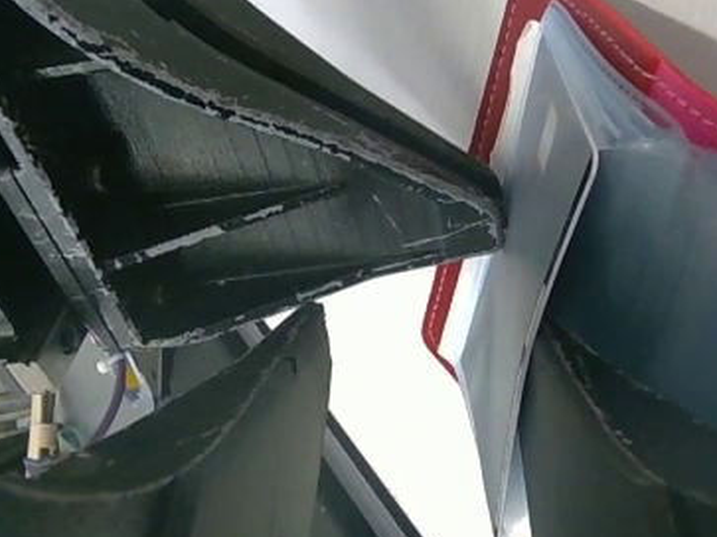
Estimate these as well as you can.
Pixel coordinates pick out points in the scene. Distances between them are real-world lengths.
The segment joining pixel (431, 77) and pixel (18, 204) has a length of 0.10 m.
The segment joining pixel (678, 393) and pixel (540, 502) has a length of 0.03 m.
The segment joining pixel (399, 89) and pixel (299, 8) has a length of 0.06 m.
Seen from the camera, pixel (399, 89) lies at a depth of 0.20 m.
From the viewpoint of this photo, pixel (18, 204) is 0.14 m away.
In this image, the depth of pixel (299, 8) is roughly 0.24 m.
